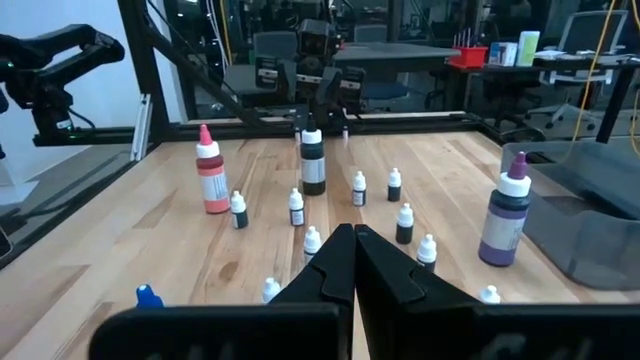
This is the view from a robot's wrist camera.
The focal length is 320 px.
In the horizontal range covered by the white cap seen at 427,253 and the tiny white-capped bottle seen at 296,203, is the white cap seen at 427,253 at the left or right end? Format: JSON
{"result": "right"}
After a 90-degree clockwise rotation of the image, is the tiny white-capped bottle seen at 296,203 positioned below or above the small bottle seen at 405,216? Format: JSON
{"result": "above"}
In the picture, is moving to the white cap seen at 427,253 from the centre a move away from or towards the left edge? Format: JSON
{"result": "away from"}
